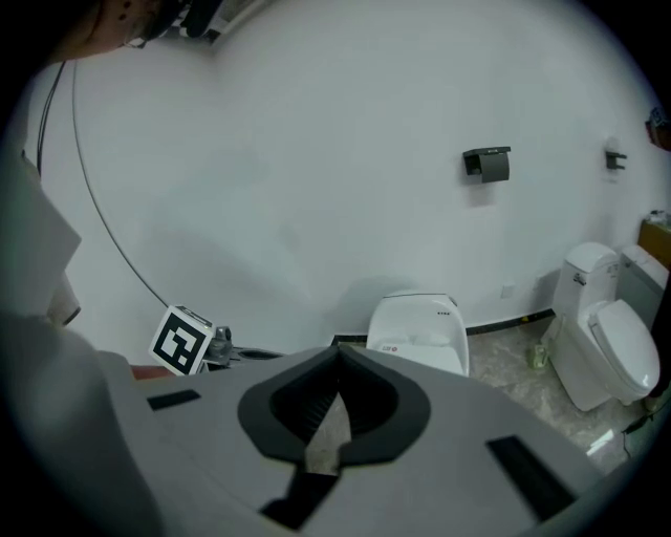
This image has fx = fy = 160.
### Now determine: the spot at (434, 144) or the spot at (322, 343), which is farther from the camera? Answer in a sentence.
Of the two, the spot at (434, 144) and the spot at (322, 343), the farther is the spot at (322, 343).

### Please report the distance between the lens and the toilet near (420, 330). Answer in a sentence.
Along the camera's viewing axis, the toilet near (420, 330) is 59.5 centimetres out.

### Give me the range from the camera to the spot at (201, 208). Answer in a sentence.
The range from the camera to the spot at (201, 208) is 52.6 centimetres.

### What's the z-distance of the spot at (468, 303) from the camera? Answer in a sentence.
The estimated depth of the spot at (468, 303) from the camera is 77.9 centimetres.

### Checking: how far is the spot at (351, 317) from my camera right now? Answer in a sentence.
The spot at (351, 317) appears at a camera distance of 111.3 centimetres.

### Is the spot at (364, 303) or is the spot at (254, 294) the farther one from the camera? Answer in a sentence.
In this photo, of the spot at (364, 303) and the spot at (254, 294), the more distant one is the spot at (364, 303).

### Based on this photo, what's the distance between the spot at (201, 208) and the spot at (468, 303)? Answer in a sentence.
The direct distance between the spot at (201, 208) and the spot at (468, 303) works out to 145.2 centimetres.

